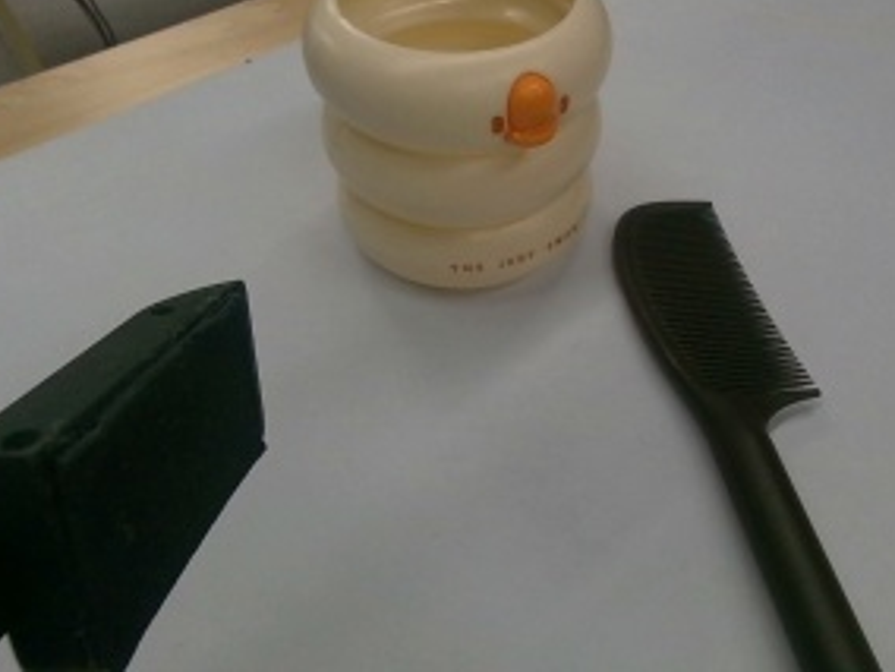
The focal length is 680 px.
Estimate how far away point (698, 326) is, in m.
0.249
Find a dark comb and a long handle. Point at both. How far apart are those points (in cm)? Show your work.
Dark comb: at (716, 339), depth ≈ 24.7 cm
Long handle: at (820, 629), depth ≈ 18.1 cm
Gap across the image ≈ 7.4 cm
Depth gap = 24.7 - 18.1 = 6.6 cm
Total distance = sqrt(gap across the image^2 + depth gap^2) = sqrt(7.4^2 + 6.6^2) = 9.9 cm
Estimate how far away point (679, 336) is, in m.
0.246
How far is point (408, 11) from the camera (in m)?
0.246
